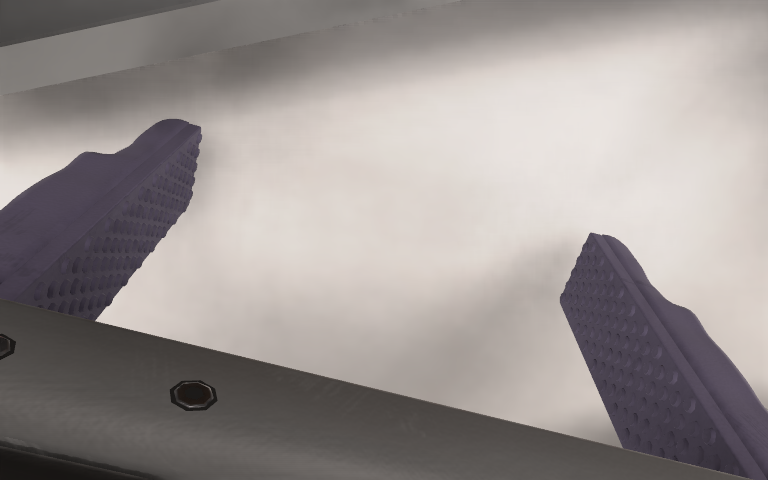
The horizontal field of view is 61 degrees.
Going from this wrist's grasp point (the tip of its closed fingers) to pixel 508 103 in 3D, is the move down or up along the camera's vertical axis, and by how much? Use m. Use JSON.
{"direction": "up", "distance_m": 0.035}

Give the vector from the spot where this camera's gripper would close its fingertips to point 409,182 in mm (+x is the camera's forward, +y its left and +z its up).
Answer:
(24, -7, 12)

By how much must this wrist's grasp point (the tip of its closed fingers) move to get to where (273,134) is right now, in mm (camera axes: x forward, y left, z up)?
(18, 36, 27)

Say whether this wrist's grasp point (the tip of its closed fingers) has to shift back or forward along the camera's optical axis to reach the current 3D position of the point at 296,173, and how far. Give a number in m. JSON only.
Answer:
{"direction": "forward", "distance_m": 0.024}

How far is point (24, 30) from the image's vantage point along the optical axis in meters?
0.170

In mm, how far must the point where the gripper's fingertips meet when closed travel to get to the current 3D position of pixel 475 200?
39

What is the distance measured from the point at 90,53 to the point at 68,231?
56 mm

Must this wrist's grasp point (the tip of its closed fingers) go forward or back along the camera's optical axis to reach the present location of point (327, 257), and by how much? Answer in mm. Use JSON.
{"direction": "forward", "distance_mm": 36}

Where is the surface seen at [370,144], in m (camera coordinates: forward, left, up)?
(0.205, 0.004, 0.030)

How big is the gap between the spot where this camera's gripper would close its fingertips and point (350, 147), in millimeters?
32

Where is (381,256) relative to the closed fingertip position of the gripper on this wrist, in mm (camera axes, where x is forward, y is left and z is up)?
(36, 2, -12)

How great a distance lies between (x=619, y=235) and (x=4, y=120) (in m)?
0.200

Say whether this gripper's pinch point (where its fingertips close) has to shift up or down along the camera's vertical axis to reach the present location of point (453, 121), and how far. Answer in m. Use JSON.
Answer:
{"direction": "up", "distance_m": 0.030}

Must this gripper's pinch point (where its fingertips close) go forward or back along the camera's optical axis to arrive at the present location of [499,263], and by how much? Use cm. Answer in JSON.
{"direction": "forward", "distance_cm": 3.7}

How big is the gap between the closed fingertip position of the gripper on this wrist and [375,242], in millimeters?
35

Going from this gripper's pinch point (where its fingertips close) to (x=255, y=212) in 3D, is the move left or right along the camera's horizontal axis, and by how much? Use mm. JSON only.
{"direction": "left", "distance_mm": 44}

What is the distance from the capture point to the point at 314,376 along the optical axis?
0.075 meters

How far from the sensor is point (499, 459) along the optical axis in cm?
7.1

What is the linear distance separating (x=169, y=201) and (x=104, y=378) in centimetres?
9.9

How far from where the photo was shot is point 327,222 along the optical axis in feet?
0.710
